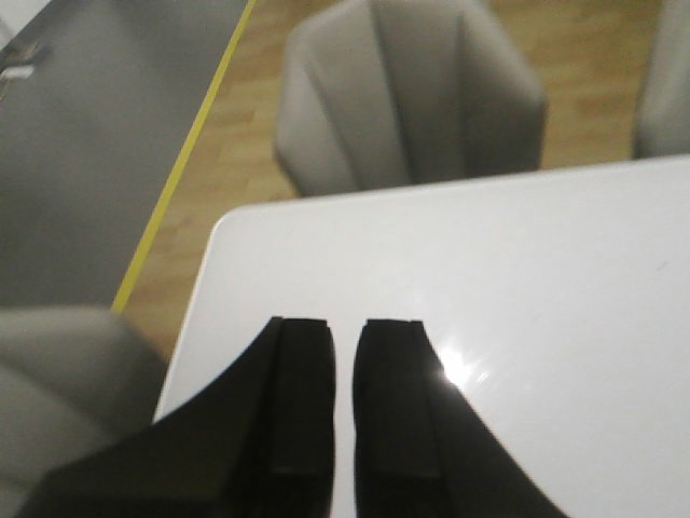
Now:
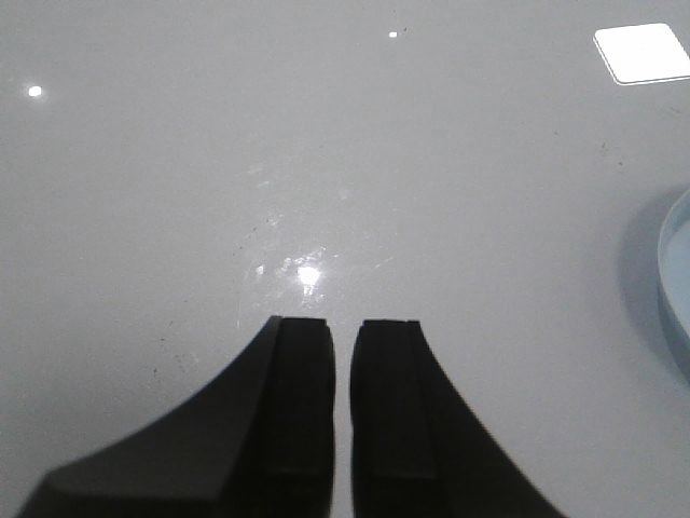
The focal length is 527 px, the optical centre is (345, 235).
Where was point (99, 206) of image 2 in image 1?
hidden
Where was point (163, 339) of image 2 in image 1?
out of view
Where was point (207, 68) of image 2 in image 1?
hidden
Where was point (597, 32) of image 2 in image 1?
out of view
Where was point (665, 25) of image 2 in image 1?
out of view
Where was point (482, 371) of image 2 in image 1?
out of view
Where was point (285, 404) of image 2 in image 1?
on the gripper
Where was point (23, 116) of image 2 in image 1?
hidden
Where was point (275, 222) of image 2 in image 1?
hidden
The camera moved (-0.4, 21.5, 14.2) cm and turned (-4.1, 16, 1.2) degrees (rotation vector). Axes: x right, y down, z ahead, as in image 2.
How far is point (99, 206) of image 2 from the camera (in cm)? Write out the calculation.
Same point in image 1: hidden, so can't triangulate
Depth by eye ~ 40.5 cm
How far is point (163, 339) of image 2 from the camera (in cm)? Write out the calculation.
Same point in image 1: out of view, so can't triangulate
Depth by eye ~ 34.2 cm
